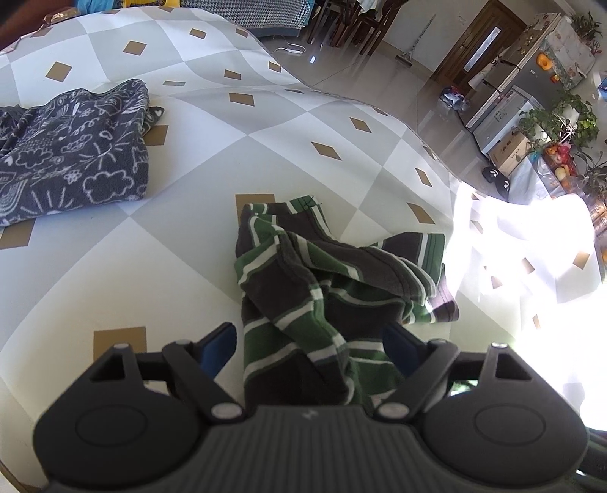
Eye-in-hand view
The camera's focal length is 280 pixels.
How far does the surface at (528, 278) sit from the surface at (195, 45)?
~38.1 inches
How far is the surface at (492, 77) from where the picture was taken?
~80.9 inches
What depth does the camera see the surface at (222, 172) at?
~11.4 inches
Looking at this photo, what's the depth of the surface at (213, 121)?
~13.0 inches
Is the distance from the camera to the surface at (195, 45) greater than the distance to the surface at (511, 374)?
Yes
